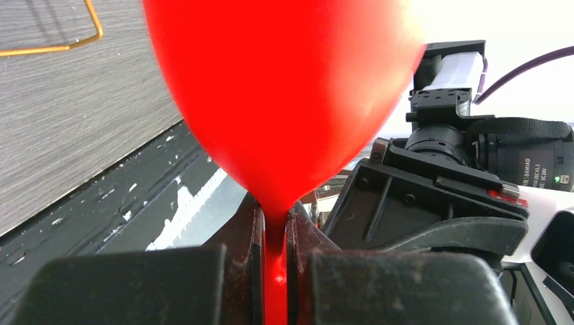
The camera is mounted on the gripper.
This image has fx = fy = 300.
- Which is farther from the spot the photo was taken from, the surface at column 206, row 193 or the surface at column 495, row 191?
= surface at column 206, row 193
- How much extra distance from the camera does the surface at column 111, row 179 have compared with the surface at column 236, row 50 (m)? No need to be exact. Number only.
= 0.26
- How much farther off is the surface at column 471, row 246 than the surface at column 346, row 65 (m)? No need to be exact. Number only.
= 0.09
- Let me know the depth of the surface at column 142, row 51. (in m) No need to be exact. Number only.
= 0.39
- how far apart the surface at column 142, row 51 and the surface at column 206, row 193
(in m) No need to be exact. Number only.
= 0.23
